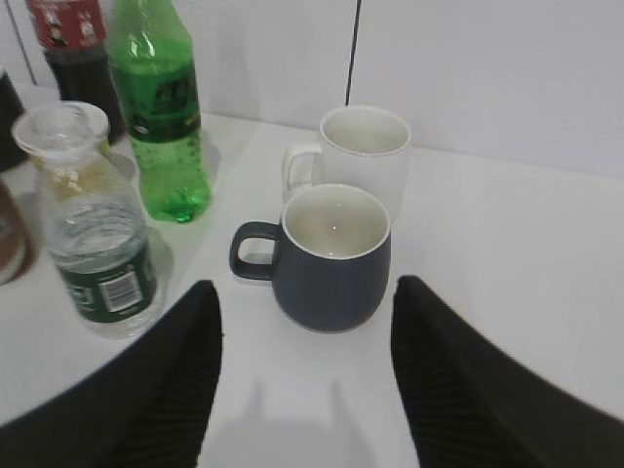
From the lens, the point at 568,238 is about 408 mm away.
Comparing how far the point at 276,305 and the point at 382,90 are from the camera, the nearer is the point at 276,305.
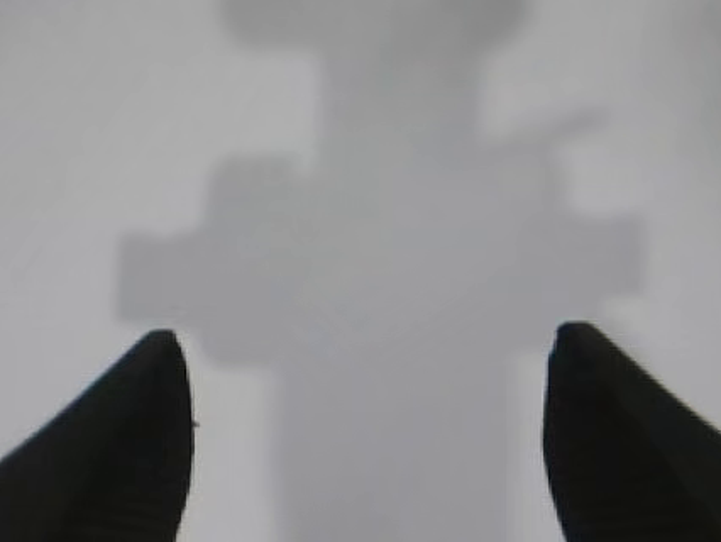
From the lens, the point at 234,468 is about 224 mm away.
